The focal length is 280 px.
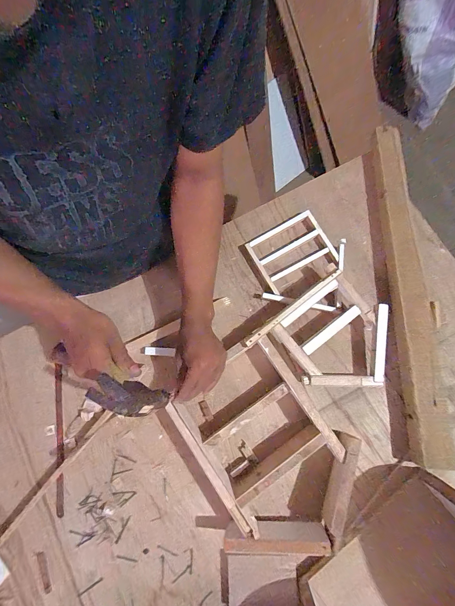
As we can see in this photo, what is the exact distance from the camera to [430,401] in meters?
0.503

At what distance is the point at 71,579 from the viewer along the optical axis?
50.6 cm

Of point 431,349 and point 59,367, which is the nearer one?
point 431,349

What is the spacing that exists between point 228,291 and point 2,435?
0.529 metres

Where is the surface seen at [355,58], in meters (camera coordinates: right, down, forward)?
(0.516, -0.989, 1.147)

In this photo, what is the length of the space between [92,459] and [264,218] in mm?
597

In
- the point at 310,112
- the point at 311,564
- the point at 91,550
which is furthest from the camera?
the point at 310,112

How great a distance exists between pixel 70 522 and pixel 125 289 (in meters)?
0.446

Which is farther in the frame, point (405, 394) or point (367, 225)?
point (367, 225)

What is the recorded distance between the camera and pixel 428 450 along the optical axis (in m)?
0.488

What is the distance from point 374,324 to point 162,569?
22.86 inches

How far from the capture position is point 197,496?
1.720ft

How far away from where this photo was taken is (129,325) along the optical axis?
58.9cm

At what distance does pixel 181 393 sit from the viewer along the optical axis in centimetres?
48.8

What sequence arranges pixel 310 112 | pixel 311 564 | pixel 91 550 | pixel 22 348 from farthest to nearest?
pixel 310 112
pixel 22 348
pixel 91 550
pixel 311 564

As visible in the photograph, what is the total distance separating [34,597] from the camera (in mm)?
500

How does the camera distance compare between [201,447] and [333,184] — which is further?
[333,184]

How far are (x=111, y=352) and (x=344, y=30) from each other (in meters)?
1.506

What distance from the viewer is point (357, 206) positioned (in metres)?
0.615

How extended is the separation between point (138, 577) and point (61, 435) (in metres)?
0.287

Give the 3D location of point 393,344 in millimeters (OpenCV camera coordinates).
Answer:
(314, 79, 538)

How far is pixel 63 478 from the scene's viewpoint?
0.540 meters

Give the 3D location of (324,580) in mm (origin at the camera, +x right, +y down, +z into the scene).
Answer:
(160, 459, 469)
